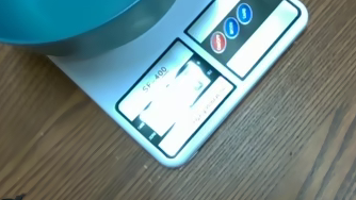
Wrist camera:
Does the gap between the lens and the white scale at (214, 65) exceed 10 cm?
Yes.
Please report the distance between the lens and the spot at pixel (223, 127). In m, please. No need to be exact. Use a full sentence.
The z-distance from the camera to the spot at pixel (223, 127) is 0.25 m.
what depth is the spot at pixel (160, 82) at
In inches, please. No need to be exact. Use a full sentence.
Relative to the camera, the spot at pixel (160, 82) sits at a depth of 10 in.
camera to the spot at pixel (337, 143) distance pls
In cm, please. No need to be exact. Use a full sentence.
The camera sees the spot at pixel (337, 143) at a depth of 23 cm.
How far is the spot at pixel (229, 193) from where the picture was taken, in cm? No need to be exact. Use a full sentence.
From the viewpoint of this photo, the spot at pixel (229, 193) is 24 cm away.
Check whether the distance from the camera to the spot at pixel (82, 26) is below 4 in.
No.
